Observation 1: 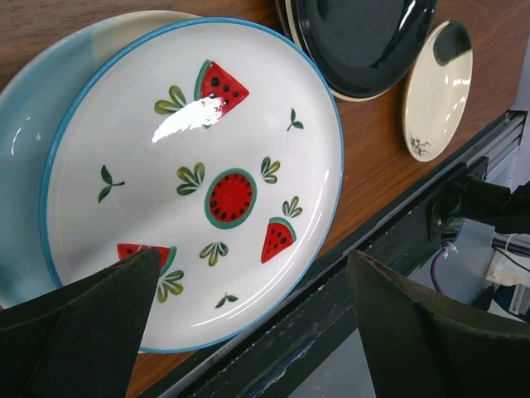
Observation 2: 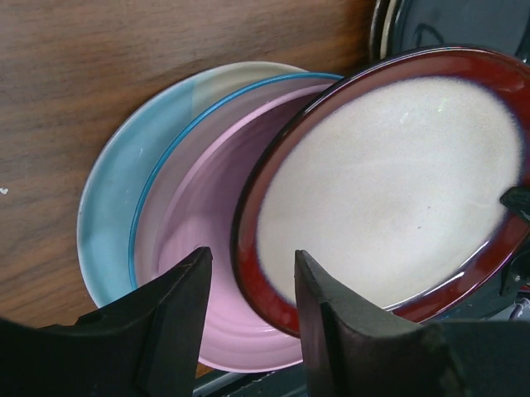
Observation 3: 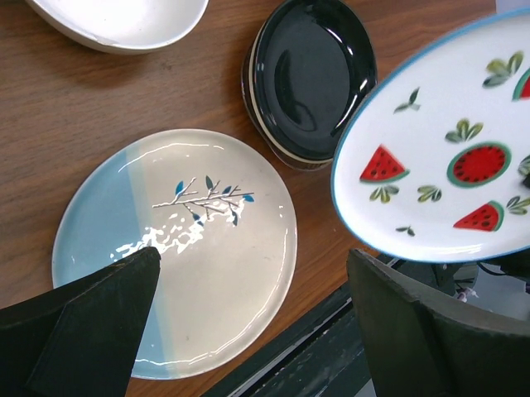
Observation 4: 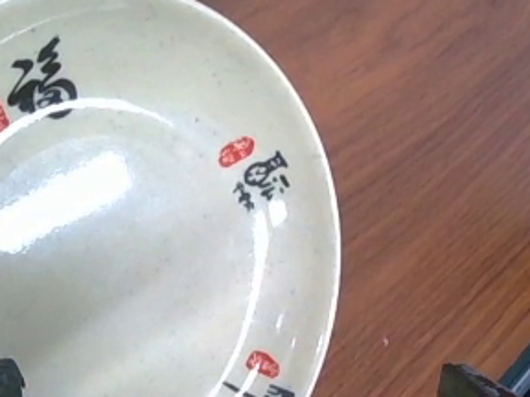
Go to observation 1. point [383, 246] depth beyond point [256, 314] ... 17 cm
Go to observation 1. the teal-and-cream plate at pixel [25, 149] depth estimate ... 14 cm
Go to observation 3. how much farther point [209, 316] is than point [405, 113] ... 7 cm
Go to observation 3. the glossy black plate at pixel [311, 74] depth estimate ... 31 cm
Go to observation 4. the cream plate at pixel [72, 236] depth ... 18 cm
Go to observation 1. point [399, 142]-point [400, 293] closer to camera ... point [400, 293]
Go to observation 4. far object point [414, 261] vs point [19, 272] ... point [414, 261]
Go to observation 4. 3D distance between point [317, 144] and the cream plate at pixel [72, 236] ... 8 cm
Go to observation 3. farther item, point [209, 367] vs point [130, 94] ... point [209, 367]
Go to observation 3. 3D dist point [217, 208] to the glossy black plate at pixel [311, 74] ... 16 cm
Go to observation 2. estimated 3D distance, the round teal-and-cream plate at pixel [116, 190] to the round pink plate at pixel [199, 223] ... 5 cm
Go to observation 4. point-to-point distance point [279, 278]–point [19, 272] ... 8 cm
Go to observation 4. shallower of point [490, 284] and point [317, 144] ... point [317, 144]
